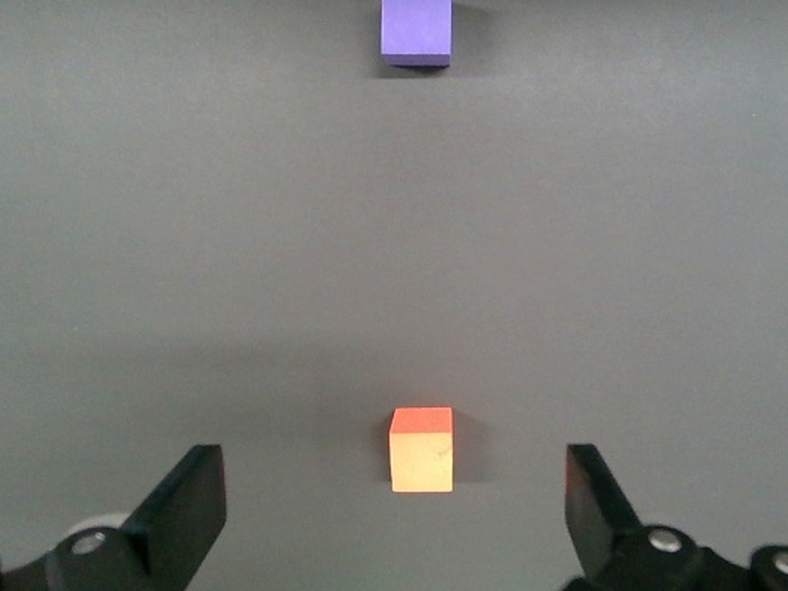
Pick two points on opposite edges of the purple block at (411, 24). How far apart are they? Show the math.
Real span: about 6.1 cm
Opposite edges: (382, 24), (450, 24)
Span in pixels = 450 - 382 = 68 px
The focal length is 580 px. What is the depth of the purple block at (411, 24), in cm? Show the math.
Distance from the camera = focal length * real span / span in pixels = 580 * 6.1 / 68 = 52.0 cm
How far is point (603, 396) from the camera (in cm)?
61.7
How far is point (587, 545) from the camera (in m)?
0.132
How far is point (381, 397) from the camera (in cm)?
63.0
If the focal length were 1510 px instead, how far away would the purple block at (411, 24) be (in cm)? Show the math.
Distance from the camera = focal length * real span / span in pixels = 1510 * 6.1 / 68 = 135.5 cm
